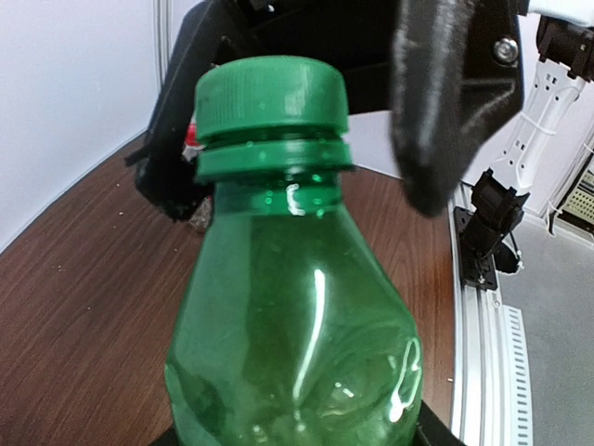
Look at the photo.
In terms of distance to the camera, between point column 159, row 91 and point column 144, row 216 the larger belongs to point column 159, row 91.
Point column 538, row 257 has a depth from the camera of 51 centimeters.
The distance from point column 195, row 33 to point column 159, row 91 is 76 centimeters.
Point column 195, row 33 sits 8 centimeters from the camera.
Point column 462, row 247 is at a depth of 49 centimeters.
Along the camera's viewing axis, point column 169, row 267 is 40 centimeters out.
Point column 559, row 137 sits 50 centimeters from the camera.
